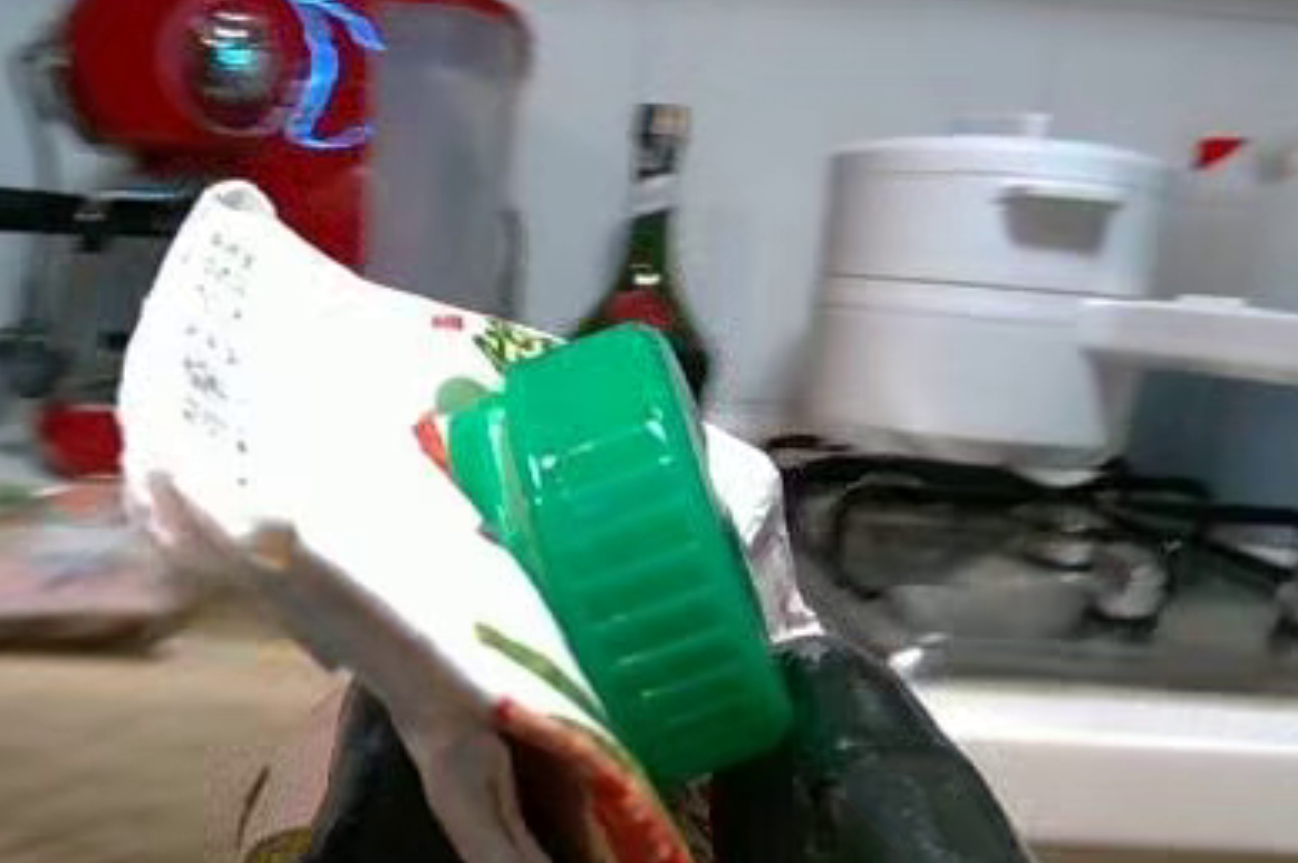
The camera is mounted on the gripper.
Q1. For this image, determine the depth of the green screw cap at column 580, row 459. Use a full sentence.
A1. The camera sees the green screw cap at column 580, row 459 at a depth of 2.9 in.

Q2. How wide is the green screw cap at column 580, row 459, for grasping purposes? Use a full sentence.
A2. The green screw cap at column 580, row 459 is approximately 0.4 in in width.

